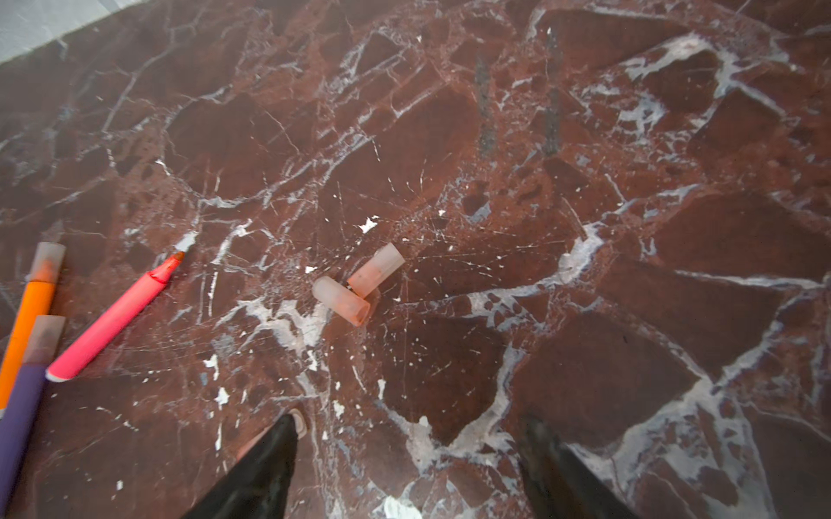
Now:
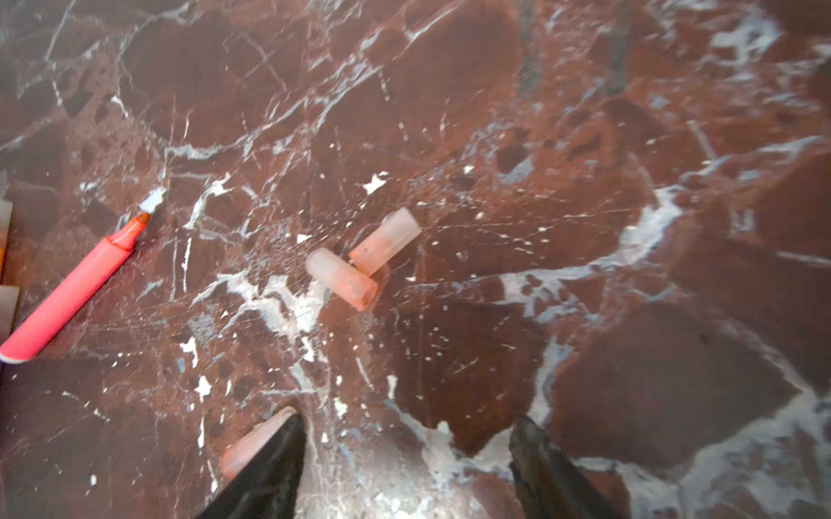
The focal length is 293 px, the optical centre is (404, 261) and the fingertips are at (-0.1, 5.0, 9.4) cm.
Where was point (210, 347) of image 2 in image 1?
[229, 362]
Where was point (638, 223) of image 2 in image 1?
[571, 251]
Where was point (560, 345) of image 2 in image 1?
[515, 349]
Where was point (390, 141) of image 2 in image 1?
[380, 192]
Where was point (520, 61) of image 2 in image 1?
[480, 131]
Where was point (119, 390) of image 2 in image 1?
[148, 403]
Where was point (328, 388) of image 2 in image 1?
[328, 392]
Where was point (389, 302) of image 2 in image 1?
[380, 318]
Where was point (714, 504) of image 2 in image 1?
[640, 474]
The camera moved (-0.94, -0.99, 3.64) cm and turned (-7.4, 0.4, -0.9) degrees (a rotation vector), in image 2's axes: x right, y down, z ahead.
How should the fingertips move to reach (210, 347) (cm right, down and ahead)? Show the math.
Match in image 1: (229, 362)
Lens distortion: small, but non-square pixels can throw off triangulation
Depth by eye ≈ 16.7 cm
Right of the camera ≈ -11.1 cm
Down from the camera ≈ 4.6 cm
Offset = (right, down, depth) − fingertips = (-11.1, 4.6, 16.7) − (-0.1, 5.0, 9.4) = (-11.0, -0.4, 7.3) cm
Between the fingers? no
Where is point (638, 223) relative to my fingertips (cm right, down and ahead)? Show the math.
Match in image 1: (571, 251)
Lens distortion: small
Without the rotation = (571, 251) rotated by (7.4, -0.4, 0.9) degrees = (571, 216)
Shift in x = 571 − 638 = -67 px
Pixels from centre = 571 − 404 = 167 px
Depth = (focal length × move right − pixels from centre × move ahead) / shift = (293 × (-0.94) − 167 × 3.64) / (-67) = (-275.42 − 607.88) / (-67) = -883.3 / (-67) = 13.2 cm
Right of the camera = (x − centre x) × depth / focal length = (638 − 404) × 13.2 / 293 = 10.5 cm
Down from the camera = (y − centre y) × depth / focal length = (223 − 261) × 13.2 / 293 = -1.7 cm
Offset = (right, down, depth) − fingertips = (10.5, -1.7, 13.2) − (-0.1, 5.0, 9.4) = (10.6, -6.7, 3.8) cm
Between the fingers? no
